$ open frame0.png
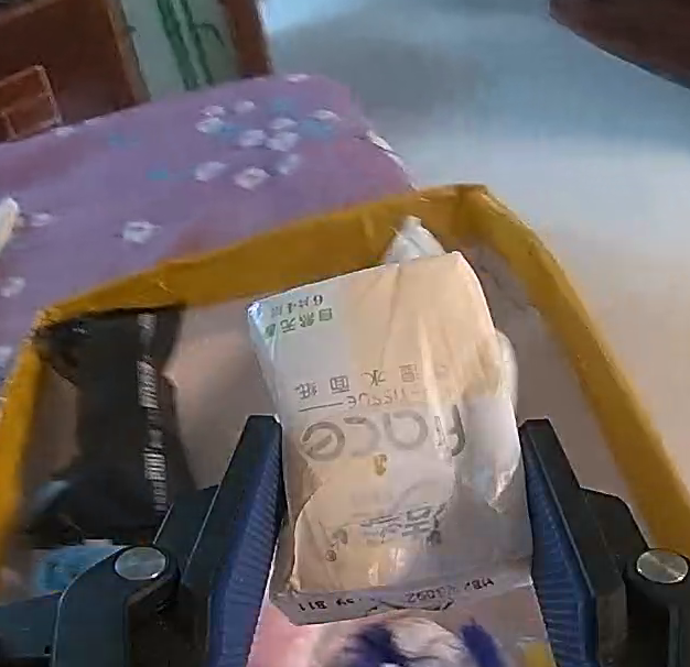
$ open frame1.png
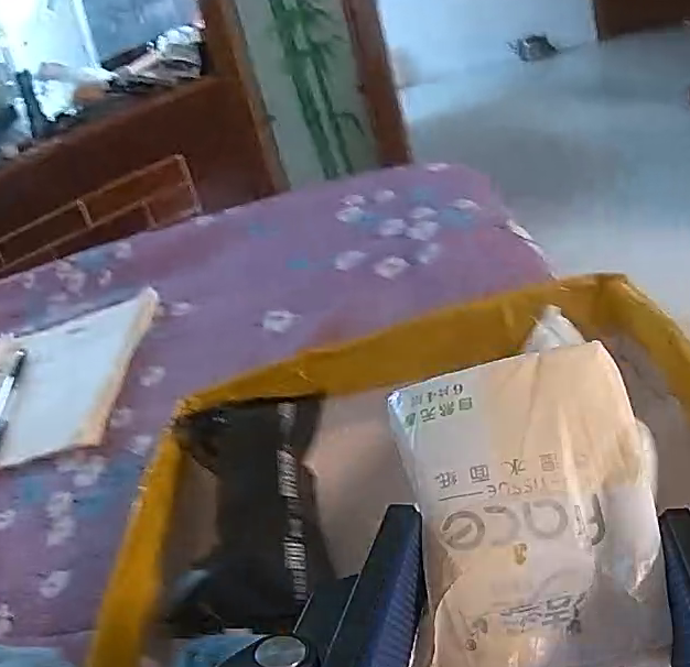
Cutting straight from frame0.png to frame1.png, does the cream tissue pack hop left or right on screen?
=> Right.
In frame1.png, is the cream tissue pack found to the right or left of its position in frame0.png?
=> Right.
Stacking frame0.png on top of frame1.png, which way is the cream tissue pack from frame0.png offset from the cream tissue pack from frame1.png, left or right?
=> Left.
